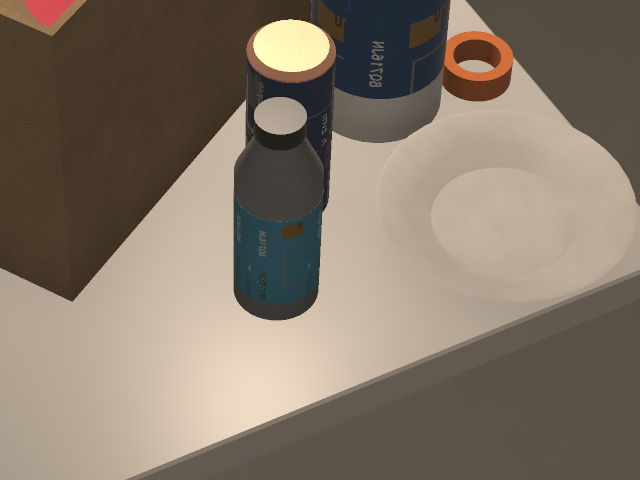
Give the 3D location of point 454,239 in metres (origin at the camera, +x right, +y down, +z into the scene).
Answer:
(0.084, 0.000, 1.427)

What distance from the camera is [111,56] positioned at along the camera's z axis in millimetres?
1300

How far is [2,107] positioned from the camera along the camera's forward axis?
1.291 meters

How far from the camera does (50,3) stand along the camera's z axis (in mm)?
1545

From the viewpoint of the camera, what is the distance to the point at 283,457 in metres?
2.081

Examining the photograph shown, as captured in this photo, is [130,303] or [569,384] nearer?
[130,303]

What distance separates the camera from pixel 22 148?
1.308 metres

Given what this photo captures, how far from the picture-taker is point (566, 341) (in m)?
2.183

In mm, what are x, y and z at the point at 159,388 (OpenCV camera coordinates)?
(-94, 87, 1346)

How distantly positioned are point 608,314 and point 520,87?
0.719 meters

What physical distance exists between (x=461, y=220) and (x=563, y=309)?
88mm

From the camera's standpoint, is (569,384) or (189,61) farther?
(569,384)

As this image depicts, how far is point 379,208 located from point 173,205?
0.132 meters

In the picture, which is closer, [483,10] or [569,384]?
[569,384]

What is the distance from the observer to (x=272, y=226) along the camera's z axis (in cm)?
132.0

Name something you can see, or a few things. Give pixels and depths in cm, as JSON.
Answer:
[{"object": "bottle", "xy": [277, 214], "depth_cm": 131.3}]

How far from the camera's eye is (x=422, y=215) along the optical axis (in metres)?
1.436

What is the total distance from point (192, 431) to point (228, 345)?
2.66 inches
